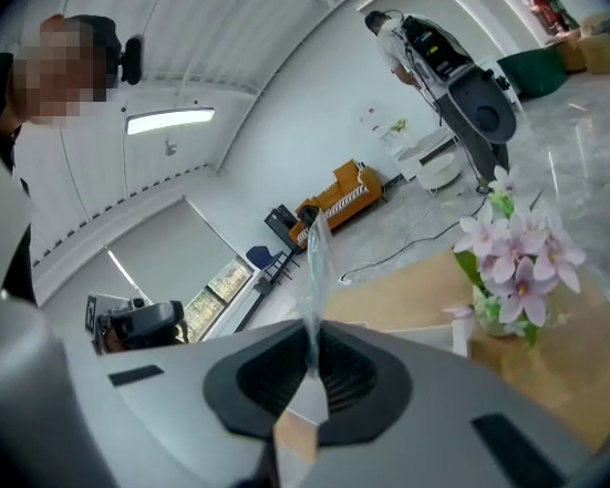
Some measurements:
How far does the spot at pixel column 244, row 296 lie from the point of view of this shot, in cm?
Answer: 294.5 centimeters
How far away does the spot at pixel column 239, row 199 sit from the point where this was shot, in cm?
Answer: 371.2 centimeters
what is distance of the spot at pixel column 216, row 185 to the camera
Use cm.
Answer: 345.3 centimeters
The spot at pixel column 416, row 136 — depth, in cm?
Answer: 186.4 centimeters
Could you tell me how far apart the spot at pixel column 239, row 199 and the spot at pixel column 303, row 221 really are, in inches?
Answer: 72.5 inches
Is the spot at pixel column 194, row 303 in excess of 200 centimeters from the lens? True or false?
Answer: True
